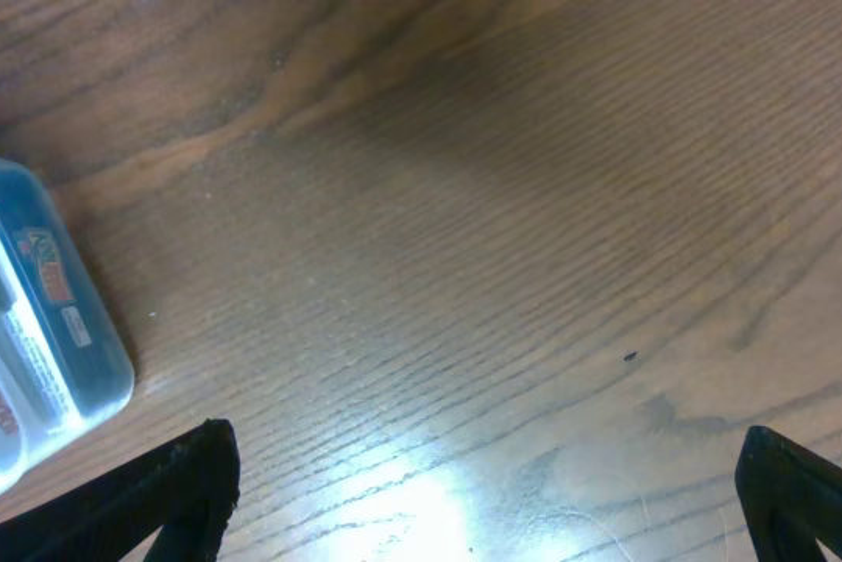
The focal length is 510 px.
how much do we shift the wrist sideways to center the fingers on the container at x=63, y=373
155 millimetres left
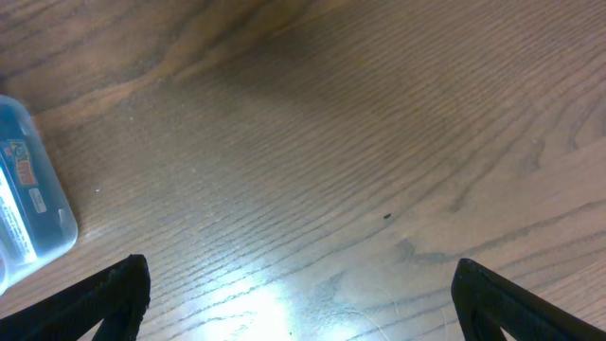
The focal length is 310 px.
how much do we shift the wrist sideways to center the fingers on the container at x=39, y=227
160 millimetres left
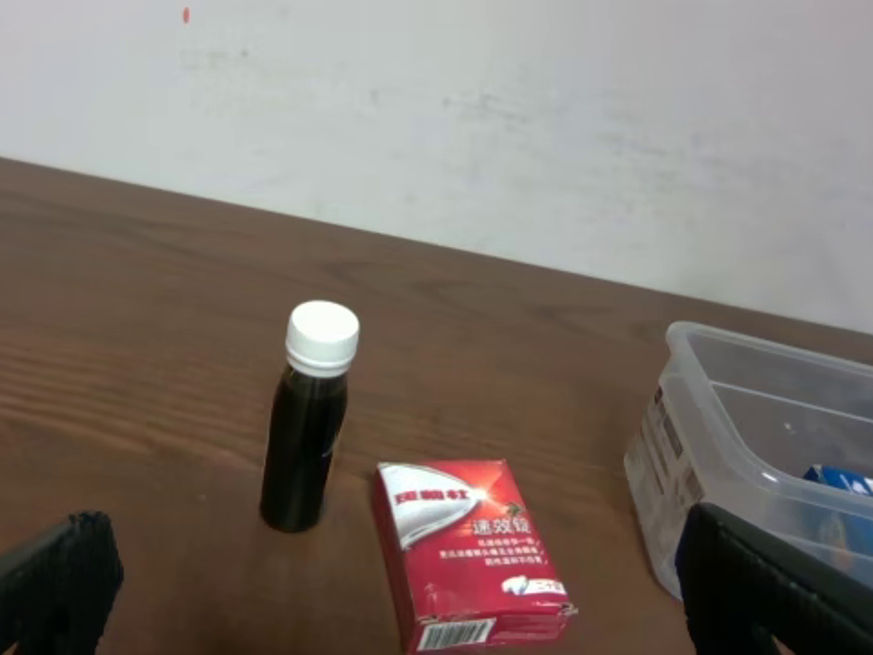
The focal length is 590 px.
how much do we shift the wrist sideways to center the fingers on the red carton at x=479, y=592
40 millimetres right
